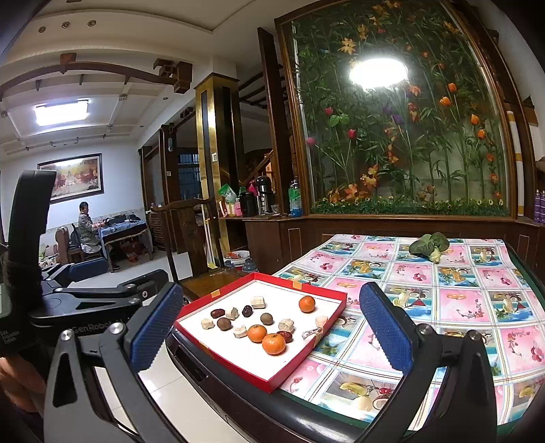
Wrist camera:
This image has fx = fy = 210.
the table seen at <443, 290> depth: 0.351 m
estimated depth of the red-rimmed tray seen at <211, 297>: 0.443 m
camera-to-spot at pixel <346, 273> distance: 0.565 m
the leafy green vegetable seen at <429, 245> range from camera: 0.512 m
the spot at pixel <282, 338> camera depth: 0.285 m
